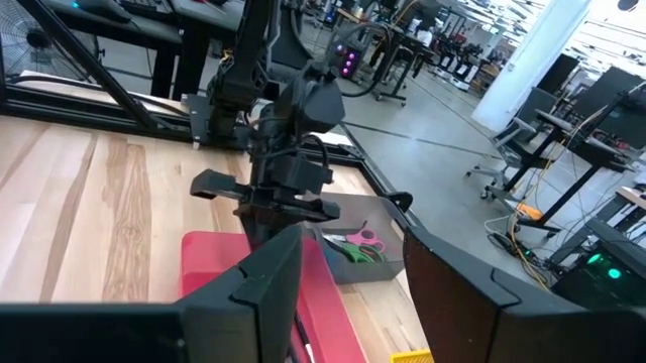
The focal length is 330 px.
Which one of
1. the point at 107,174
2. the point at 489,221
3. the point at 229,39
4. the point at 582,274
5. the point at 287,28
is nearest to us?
the point at 287,28

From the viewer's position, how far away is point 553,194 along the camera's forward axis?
3.593 metres

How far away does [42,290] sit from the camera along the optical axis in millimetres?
344

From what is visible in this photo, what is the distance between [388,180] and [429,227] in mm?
588

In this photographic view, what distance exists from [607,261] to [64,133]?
10.485 feet

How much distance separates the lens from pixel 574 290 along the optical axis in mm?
2530

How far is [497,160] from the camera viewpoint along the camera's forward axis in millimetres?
4763

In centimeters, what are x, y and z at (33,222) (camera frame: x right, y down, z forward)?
(-35.6, 4.8, 40.1)

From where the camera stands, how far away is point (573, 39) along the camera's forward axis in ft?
15.749

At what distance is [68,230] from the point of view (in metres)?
0.410

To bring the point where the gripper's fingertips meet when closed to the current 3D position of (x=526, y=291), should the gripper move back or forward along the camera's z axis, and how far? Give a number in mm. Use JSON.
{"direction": "back", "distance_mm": 47}

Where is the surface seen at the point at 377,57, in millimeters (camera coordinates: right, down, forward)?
(917, -2149, 5606)

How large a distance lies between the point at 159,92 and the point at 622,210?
10.796 ft

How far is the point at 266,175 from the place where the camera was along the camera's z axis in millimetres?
380

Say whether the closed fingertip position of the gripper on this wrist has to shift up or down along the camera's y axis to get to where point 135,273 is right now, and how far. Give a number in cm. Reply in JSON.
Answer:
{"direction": "down", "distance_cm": 9.2}

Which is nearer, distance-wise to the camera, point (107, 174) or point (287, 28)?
point (287, 28)

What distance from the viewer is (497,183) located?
375.5 cm

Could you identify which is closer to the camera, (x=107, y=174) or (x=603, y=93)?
(x=107, y=174)

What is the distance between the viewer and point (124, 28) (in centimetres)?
89.6

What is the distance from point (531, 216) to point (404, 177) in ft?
4.324

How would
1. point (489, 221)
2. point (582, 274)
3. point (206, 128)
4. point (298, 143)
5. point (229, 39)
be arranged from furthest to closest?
point (489, 221), point (582, 274), point (229, 39), point (206, 128), point (298, 143)

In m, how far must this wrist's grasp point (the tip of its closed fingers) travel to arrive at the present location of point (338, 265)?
0.392

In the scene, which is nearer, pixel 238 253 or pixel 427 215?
pixel 238 253

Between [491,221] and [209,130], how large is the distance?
311.4 centimetres

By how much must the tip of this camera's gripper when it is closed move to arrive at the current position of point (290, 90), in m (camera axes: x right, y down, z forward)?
(-0.047, -0.122, 0.254)

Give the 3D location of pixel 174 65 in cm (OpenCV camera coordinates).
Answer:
(-46.9, -37.3, 102.7)

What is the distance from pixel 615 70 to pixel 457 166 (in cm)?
173.2
